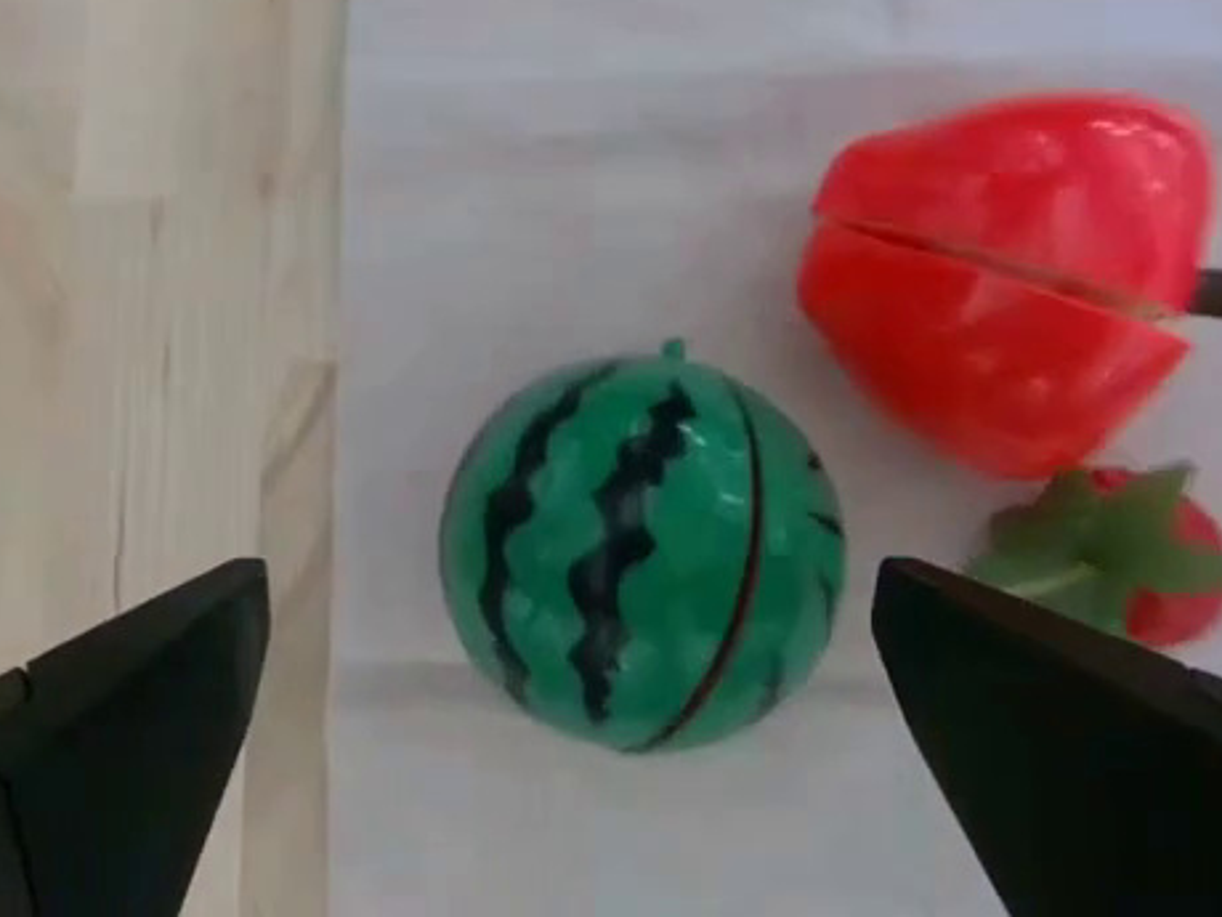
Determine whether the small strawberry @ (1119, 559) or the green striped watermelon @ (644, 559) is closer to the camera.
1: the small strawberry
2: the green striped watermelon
2
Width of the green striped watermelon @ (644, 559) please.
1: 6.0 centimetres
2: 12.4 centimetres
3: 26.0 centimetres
1
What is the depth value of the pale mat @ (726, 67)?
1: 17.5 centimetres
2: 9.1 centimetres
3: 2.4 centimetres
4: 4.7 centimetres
1
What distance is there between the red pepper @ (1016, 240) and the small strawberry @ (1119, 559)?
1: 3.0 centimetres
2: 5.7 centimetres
2
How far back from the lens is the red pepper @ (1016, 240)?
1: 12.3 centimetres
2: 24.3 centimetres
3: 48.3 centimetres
1
